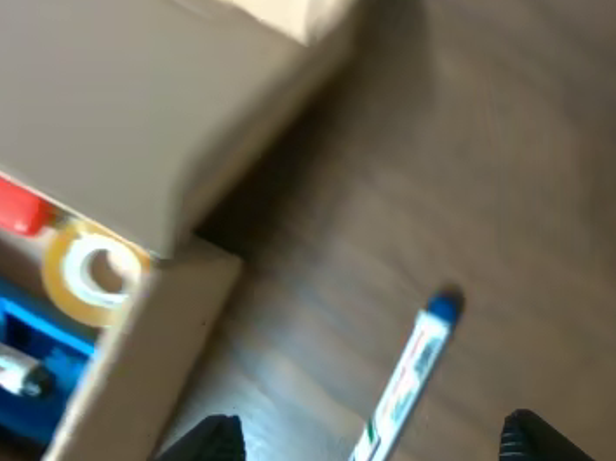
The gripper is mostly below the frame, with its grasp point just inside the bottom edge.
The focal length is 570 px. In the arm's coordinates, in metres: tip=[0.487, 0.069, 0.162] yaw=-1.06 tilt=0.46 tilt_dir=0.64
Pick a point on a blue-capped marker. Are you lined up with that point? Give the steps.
Blue-capped marker: at (435, 320)
Where the gripper would land: (392, 331)
Gap right in the picture ≈ 0.020 m
Gap up in the picture ≈ 0.007 m
Picture right, in the arm's axes = (cos(yaw), sin(yaw)) = (cos(-1.06), sin(-1.06)) = (0.489, -0.872)
Picture up, in the arm's axes = (-sin(yaw), cos(yaw)) = (0.872, 0.489)
Move = gap right × picture right + gap up × picture up = 0.020 × (0.489, -0.872) + 0.007 × (0.872, 0.489) = (0.016, -0.014) m
New position = tip + move = (0.487, 0.069) + (0.016, -0.014) = (0.503, 0.055) m
Distance to move = √(0.016² + (-0.014)²) = 0.021 m
Lined up (within 0.02 m)? 0.021 ≥ 0.02, so no
